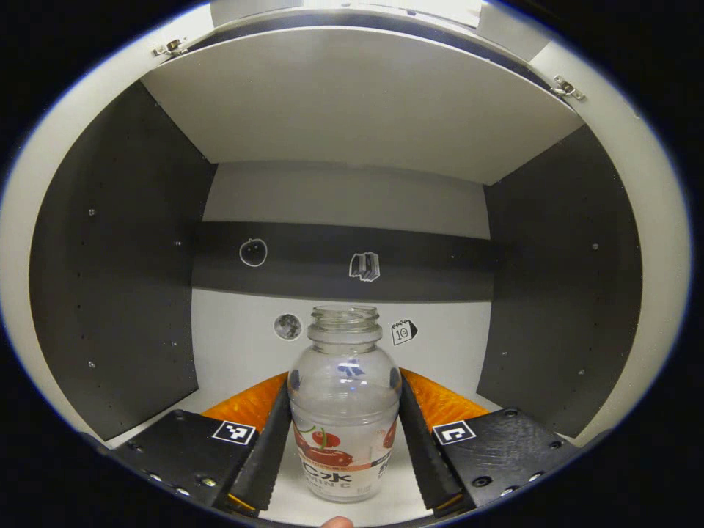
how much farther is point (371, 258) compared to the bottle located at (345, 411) Approximately 9.1 inches
